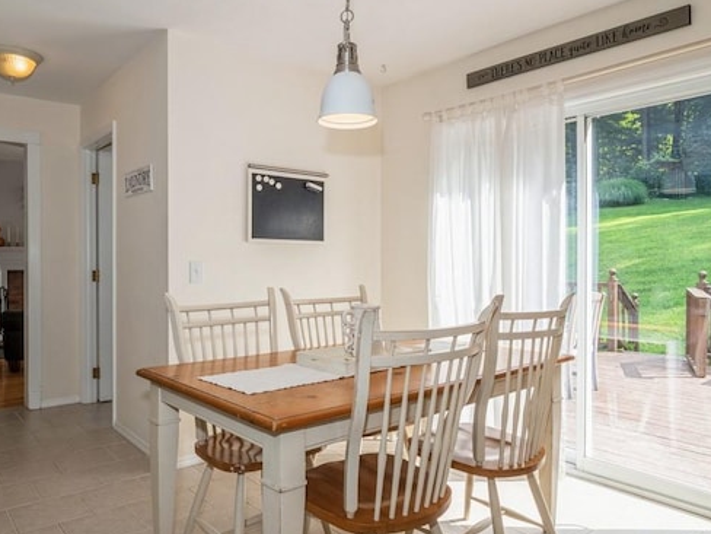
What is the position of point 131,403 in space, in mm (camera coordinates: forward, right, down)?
(3477, -1455, 884)

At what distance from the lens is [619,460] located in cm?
295

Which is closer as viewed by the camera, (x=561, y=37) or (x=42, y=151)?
(x=561, y=37)

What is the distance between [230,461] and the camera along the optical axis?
1898mm

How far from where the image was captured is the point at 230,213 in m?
3.26

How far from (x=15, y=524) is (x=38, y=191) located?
272 centimetres

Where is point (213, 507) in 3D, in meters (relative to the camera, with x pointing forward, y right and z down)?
(2.56, -0.68, 1.14)

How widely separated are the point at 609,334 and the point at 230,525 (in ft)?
7.16

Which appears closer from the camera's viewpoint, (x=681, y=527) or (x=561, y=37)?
(x=681, y=527)

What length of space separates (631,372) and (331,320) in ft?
5.30

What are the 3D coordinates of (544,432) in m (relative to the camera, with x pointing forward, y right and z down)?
(2.12, 0.72, 0.63)

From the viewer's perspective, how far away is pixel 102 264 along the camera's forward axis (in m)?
4.37

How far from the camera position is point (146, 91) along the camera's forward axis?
3238 mm

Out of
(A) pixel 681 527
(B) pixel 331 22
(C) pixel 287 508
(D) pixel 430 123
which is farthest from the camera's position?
(D) pixel 430 123

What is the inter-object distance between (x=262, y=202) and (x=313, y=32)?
3.38ft

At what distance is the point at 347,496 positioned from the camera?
1449 millimetres

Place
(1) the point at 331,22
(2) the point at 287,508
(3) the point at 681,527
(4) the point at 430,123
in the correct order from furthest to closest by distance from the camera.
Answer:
(4) the point at 430,123, (1) the point at 331,22, (3) the point at 681,527, (2) the point at 287,508

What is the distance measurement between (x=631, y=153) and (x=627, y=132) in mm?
119

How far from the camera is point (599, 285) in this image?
3071 mm

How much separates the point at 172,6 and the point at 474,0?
59.5 inches

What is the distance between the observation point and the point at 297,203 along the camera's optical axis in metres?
3.56

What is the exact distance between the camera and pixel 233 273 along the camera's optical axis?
3.28 m

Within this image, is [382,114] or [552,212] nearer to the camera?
[552,212]
